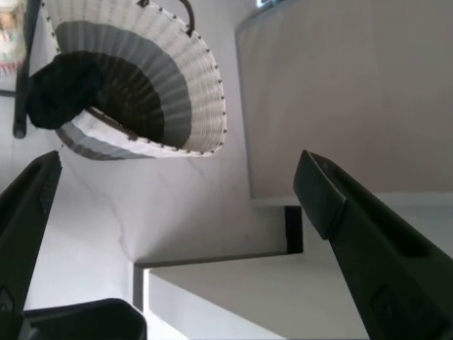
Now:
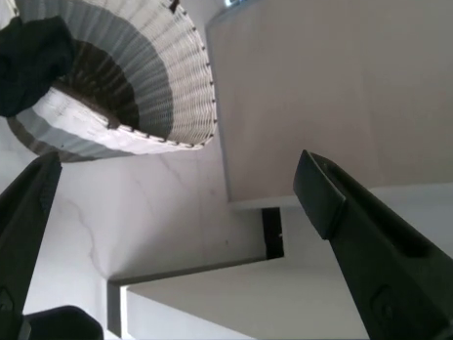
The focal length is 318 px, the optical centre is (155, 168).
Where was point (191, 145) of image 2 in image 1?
[201, 152]
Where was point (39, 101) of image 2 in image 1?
[76, 117]
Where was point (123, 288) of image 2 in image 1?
[146, 271]
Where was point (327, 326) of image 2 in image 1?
[309, 313]
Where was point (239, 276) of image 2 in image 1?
[252, 268]
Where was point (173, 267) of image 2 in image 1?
[194, 255]
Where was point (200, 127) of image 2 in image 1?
[212, 135]
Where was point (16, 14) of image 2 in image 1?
[58, 52]
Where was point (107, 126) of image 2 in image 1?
[128, 138]
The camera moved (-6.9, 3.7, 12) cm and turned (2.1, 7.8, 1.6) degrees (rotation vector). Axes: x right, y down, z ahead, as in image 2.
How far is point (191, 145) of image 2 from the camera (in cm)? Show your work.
Match in image 1: (201, 152)
Lens distortion: small
Corrected for the turn = (201, 152) rotated by (-2.1, -7.8, -1.6) degrees = (157, 163)
Shift in x = 157 - 191 = -34 px
Pixels from centre = 157 - 155 = 2 px
Depth = (focal length · move right - pixels from centre · move ahead) / shift = (318 · (-6.9) - 2 · 12) / (-34) = (-2194.2 - 24) / (-34) = -2218.2 / (-34) = 65.2 cm
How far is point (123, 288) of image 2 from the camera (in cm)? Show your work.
Match in image 1: (146, 271)
Lens distortion: small
Corrected for the turn = (146, 271) rotated by (-2.1, -7.8, -1.6) degrees = (105, 286)
Shift in x = 105 - 123 = -18 px
Pixels from centre = 105 - 155 = -50 px
Depth = (focal length · move right - pixels from centre · move ahead) / shift = (318 · (-6.9) - (-50) · 12) / (-18) = (-2194.2 - (-600)) / (-18) = -1594.2 / (-18) = 88.6 cm
